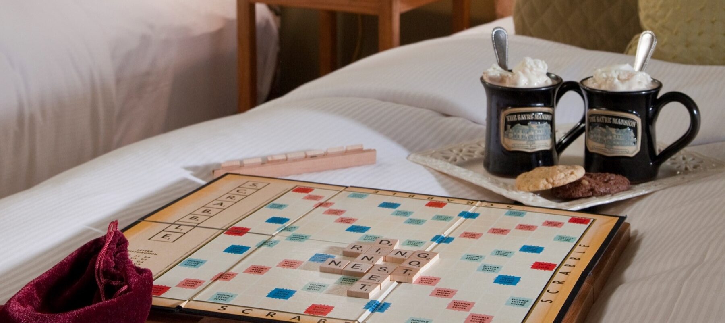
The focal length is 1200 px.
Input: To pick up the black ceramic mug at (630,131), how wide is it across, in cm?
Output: 12 centimetres
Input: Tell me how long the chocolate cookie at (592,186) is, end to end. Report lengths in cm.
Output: 8 centimetres
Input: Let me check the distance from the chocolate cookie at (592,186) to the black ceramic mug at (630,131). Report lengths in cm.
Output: 8 centimetres
